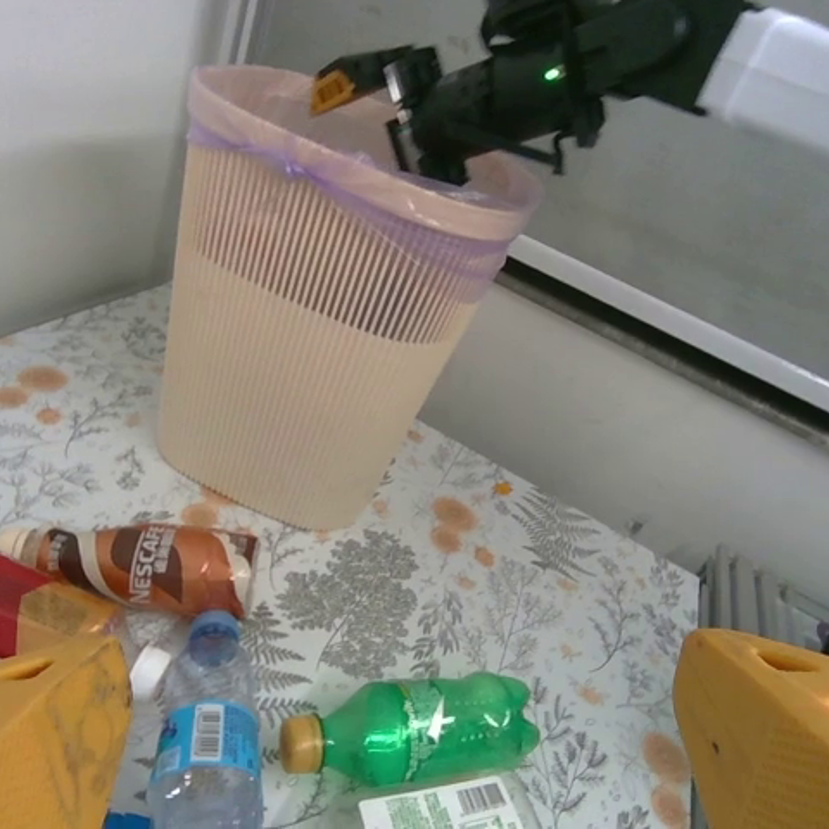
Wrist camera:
**If the arm must stay on the far side of the green bottle at <422, 724> from the brown Nescafe bottle at <144, 567>, which side of the green bottle at <422, 724> should it be on, left or right?**
Right

**In pixel coordinates where y counts downward from the top row, which of the green bottle at <422, 724> or the brown Nescafe bottle at <144, 567> has the larger y value?**
The green bottle

